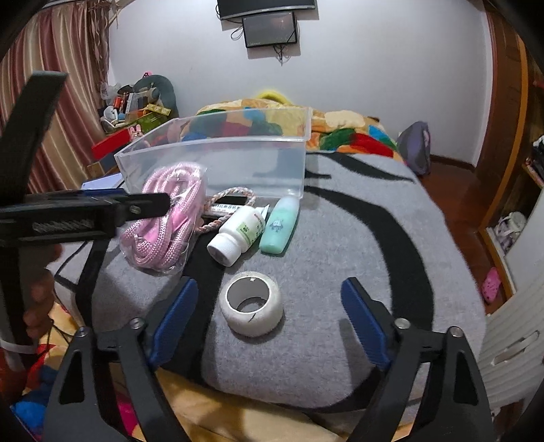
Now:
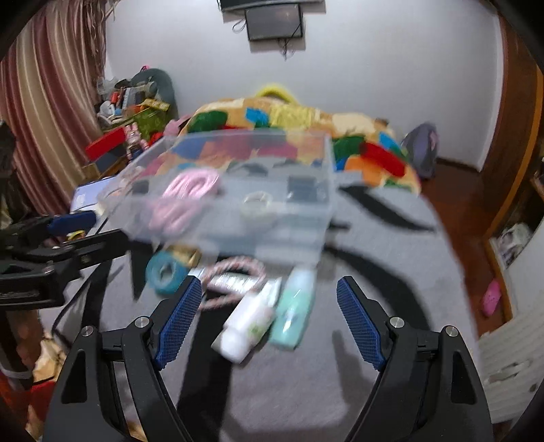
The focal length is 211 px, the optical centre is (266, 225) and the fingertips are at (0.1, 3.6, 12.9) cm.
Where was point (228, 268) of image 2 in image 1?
[223, 195]
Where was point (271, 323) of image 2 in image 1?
[261, 232]
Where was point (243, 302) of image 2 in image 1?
[235, 211]
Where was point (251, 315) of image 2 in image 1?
[242, 217]
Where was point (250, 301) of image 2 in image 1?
[241, 209]
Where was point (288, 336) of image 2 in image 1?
[276, 240]
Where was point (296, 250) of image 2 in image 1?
[282, 188]
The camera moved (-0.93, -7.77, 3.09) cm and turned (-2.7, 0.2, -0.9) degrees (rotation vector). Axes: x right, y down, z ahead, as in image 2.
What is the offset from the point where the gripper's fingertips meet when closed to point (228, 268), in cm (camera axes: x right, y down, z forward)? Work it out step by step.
In image 1: (223, 195)
Lens distortion: small
Corrected for the turn = (223, 195) rotated by (2.7, -0.2, 0.9) degrees = (222, 184)
Parallax in y = 184 - 268 = -84 px
Pixels from centre = 184 - 225 = -41 px
Depth = (focal length * move down - pixels from centre * move ahead) / parallax = (211 * (-7.77) - (-41) * 3.09) / (-84) = (-1639.47 - (-126.69)) / (-84) = -1512.78 / (-84) = 18.0 cm
Right of the camera: about -3.4 cm
Down from the camera: about 3.7 cm
Offset = (right, down, depth) - fingertips = (-3.4, 3.7, 18.0) - (0.1, 3.6, 12.9) = (-3.5, 0.1, 5.1) cm
Would the fingertips close on that exact spot? no
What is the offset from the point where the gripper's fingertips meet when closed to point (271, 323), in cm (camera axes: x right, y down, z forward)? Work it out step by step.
In image 1: (261, 232)
Lens distortion: too large to triangulate
Depth by eye: about 14.8 cm
Right of the camera: about 0.4 cm
Down from the camera: about 7.4 cm
Offset = (right, down, depth) - fingertips = (0.4, 7.4, 14.8) - (0.1, 3.6, 12.9) = (0.3, 3.8, 1.9) cm
Would the fingertips close on that exact spot? no
